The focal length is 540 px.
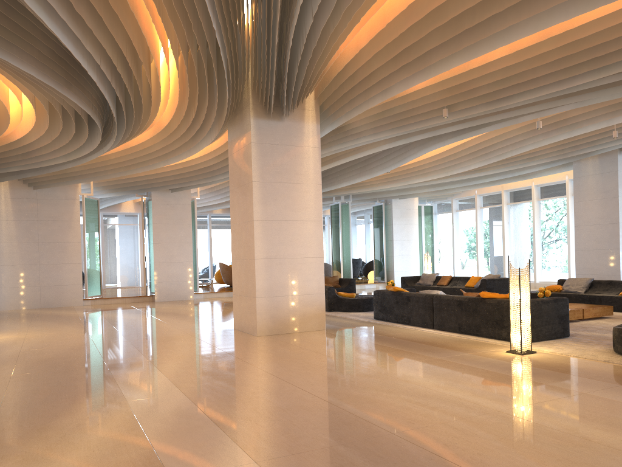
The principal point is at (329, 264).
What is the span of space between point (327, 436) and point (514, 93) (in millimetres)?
6314

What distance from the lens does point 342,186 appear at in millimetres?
17220

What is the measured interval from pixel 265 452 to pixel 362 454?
0.63 meters

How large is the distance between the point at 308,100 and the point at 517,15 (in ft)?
14.1

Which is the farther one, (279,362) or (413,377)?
(279,362)

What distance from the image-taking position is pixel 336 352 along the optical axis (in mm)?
7028

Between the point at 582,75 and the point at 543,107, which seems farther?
the point at 543,107

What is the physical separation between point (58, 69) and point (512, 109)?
6815 mm

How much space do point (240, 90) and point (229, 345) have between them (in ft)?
12.7

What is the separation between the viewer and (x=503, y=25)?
5672 millimetres

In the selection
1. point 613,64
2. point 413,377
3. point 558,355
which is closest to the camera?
point 413,377

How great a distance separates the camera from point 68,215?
53.6 ft

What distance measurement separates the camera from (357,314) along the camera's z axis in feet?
38.0

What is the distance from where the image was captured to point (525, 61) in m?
7.46

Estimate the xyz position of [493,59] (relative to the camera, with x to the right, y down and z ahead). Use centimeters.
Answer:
(228, -286, 751)

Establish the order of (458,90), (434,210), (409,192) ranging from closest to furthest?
(458,90) < (409,192) < (434,210)

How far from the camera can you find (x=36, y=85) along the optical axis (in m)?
7.68

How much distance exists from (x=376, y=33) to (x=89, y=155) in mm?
7717

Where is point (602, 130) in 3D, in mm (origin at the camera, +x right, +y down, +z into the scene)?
(5827, -2866, 11514)

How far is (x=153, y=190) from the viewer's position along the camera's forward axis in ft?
55.6

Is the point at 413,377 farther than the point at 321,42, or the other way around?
the point at 321,42

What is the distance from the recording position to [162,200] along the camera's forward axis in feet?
56.9

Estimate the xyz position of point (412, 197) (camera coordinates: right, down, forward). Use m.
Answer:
(3.23, -2.63, 21.08)
